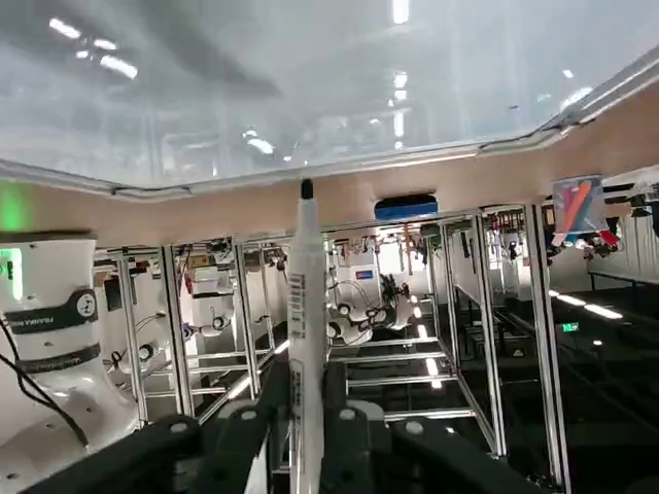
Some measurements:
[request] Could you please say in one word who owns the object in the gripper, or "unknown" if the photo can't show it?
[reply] Unknown
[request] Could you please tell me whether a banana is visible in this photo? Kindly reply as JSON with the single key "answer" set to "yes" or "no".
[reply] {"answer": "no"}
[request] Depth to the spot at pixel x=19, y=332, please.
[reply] 59.4 centimetres.
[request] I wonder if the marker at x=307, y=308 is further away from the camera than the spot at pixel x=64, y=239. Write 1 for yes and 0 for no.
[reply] 0
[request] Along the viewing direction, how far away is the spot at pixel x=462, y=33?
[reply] 11.7 centimetres.
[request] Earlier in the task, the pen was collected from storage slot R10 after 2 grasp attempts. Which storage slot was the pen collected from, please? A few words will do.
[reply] Storage slot R10
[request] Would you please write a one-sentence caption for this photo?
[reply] An upside-down view shows a gripper holding a marker near a whiteboard, with robot arms and metal frames in the background.
